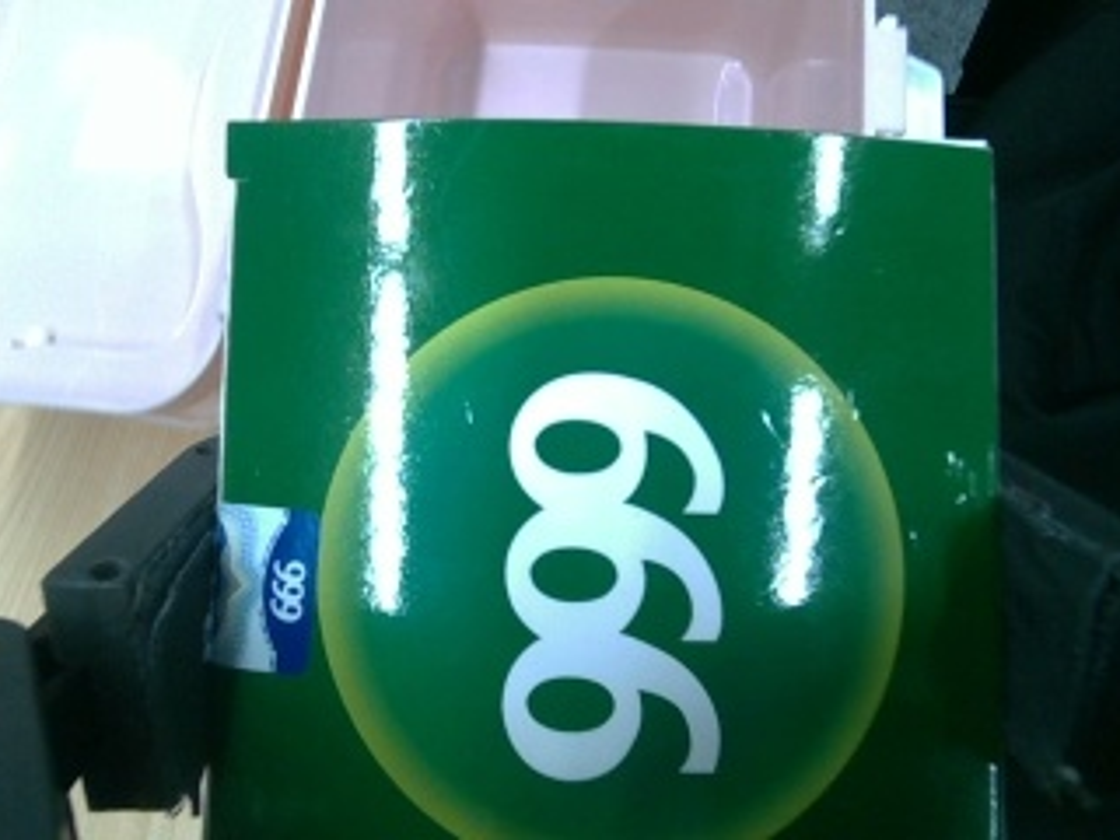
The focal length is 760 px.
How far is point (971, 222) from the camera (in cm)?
7.4
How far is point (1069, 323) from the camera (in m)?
0.319
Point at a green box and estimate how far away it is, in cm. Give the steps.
Position in the image: (610, 600)
Edge pixels: (226, 478), (996, 482)
Span in pixels = sqrt((996 - 226)^2 + (482 - 478)^2) = 770 px
Real span: about 7.5 cm
Distance = focal length * real span / span in pixels = 760 * 7.5 / 770 = 7.4 cm
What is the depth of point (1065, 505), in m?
0.071
